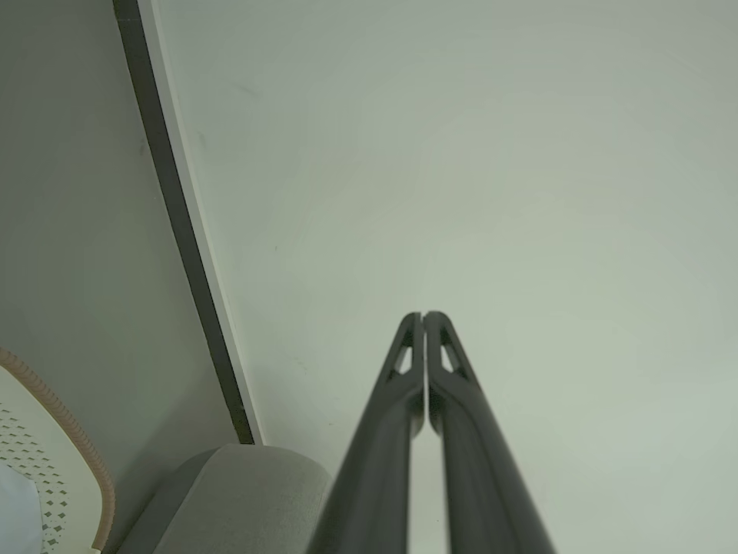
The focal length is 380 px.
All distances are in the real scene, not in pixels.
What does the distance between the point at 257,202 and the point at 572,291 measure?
25.34 inches

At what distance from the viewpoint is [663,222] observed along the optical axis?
2.081ft

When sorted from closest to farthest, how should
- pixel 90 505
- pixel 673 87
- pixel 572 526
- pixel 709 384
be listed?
pixel 90 505 < pixel 673 87 < pixel 709 384 < pixel 572 526

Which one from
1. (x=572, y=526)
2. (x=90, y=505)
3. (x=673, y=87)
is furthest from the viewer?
(x=572, y=526)

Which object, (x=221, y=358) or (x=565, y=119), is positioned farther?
(x=221, y=358)

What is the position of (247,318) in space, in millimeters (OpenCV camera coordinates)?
(-263, 93, 860)

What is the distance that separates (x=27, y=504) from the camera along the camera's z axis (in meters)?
0.43

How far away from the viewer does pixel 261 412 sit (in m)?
0.98

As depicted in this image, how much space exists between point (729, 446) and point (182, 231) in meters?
1.40

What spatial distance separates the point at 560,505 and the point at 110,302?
1.21 meters

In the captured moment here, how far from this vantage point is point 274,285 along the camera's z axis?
2.668ft

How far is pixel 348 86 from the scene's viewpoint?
630 mm

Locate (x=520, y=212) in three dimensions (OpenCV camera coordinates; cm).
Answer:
(28.3, -12.0, 67.1)

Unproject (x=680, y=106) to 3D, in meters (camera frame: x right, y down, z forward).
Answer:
(0.511, -0.284, 0.554)

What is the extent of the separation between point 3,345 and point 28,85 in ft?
1.06

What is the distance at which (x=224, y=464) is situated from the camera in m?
0.69

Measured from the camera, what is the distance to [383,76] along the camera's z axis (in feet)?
2.02

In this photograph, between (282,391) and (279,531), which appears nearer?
(279,531)

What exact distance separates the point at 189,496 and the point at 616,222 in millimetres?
898

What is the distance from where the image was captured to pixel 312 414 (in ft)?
3.15

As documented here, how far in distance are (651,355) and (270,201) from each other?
87.3 centimetres

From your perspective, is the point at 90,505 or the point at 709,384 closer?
the point at 90,505

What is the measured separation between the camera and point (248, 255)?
2.596 ft
